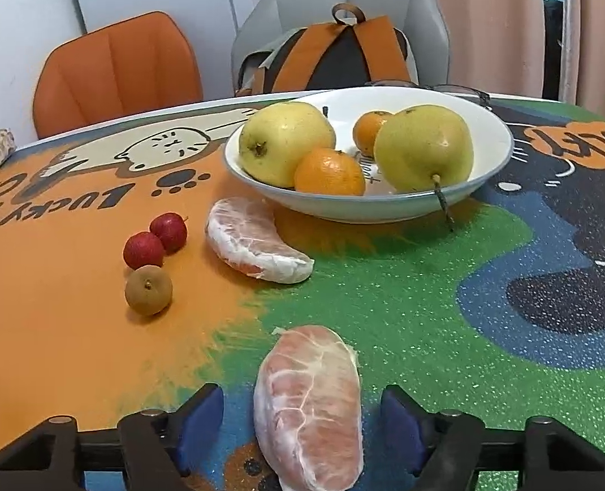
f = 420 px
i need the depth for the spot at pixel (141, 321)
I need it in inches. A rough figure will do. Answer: 9 in
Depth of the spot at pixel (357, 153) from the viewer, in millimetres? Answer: 335 mm
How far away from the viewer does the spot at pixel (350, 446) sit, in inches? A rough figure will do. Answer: 4 in
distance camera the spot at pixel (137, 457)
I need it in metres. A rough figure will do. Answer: 0.07 m
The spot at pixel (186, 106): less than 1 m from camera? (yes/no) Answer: yes
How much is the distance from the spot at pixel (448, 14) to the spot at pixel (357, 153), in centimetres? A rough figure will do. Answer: 131 cm
